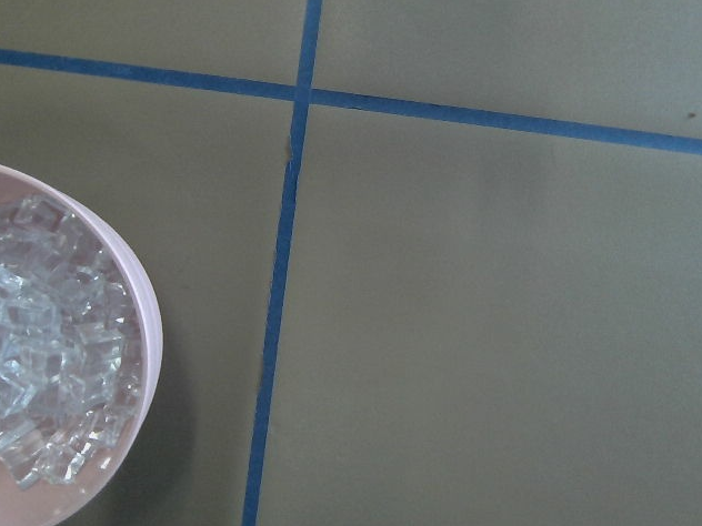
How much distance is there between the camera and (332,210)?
0.349 metres

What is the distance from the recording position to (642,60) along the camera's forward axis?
1.119ft

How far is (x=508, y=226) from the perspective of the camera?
349mm

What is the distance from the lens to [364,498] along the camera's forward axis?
36.2 centimetres

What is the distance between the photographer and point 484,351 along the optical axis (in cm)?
35.5

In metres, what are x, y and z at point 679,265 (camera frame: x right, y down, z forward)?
(0.225, 0.002, 0.350)

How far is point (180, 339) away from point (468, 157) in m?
0.233

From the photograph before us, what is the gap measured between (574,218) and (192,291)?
0.266 meters

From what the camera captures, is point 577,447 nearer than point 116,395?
No

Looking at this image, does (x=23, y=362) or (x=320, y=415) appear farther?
(x=320, y=415)

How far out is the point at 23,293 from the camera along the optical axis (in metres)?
0.297

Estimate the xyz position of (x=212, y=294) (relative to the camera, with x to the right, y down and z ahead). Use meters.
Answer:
(-0.095, 0.022, 0.354)

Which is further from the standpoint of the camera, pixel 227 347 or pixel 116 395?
pixel 227 347

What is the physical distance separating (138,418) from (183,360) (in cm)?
8.9

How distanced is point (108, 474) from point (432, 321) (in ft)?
0.702

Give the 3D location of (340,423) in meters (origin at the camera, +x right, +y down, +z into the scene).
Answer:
(-0.007, 0.112, 0.359)

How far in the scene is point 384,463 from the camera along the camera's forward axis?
0.360 meters

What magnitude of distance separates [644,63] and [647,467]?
0.278 meters

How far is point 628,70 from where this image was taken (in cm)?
34.2

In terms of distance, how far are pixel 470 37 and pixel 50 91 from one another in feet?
0.933

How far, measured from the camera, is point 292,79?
0.344 meters
